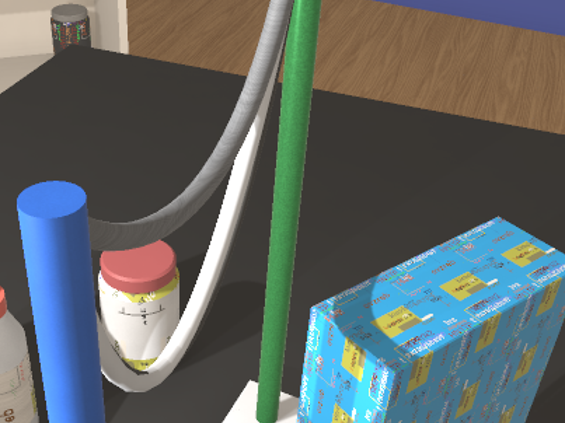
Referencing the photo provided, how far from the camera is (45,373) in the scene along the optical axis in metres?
0.285

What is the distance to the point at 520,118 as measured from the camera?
2.528 metres

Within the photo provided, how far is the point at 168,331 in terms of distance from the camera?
0.634m

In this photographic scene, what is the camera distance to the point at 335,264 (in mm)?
807

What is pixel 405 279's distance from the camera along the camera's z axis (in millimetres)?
439

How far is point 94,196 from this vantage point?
877 mm

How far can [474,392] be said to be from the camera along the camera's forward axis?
453 mm

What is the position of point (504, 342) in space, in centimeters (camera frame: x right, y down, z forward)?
(11.9, 7.1, 44.3)

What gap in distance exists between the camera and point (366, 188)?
931 mm

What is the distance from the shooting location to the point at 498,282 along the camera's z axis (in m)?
0.443
